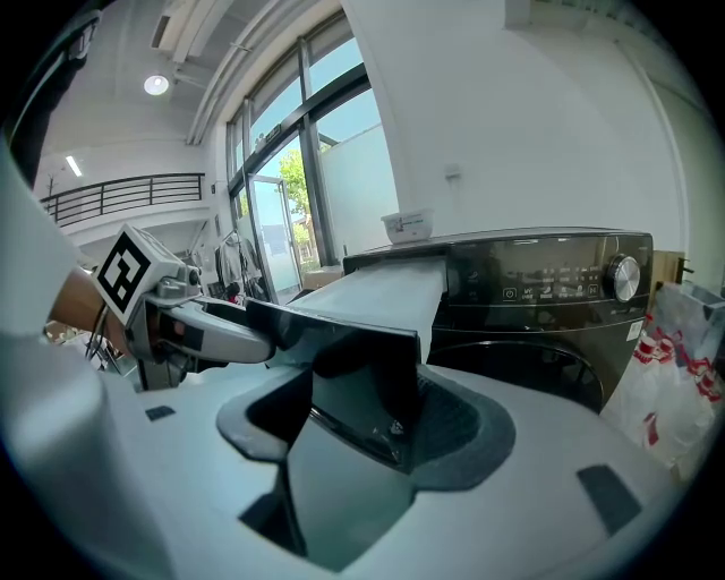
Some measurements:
Work out whether the point at 417,176 or the point at 358,190 is the more distant one. Return JSON.
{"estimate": "point at 358,190"}

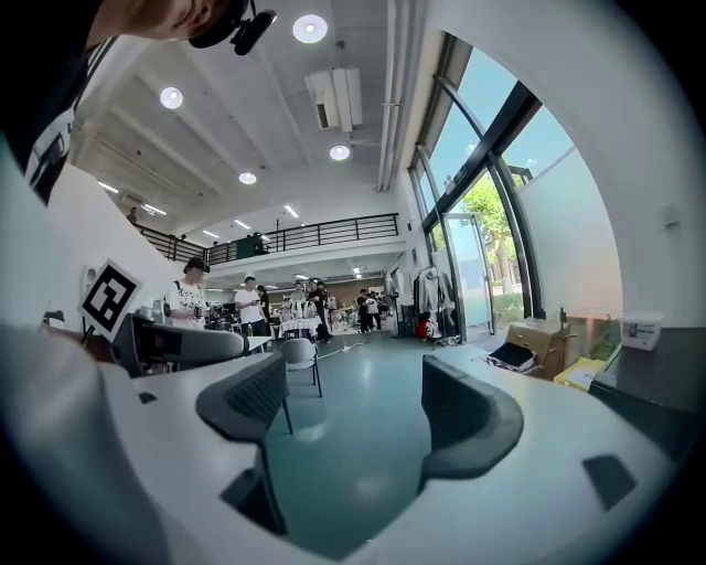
Work out whether the point at 446,187 or the point at 280,152 is the more distant one. Return JSON.
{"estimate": "point at 280,152"}

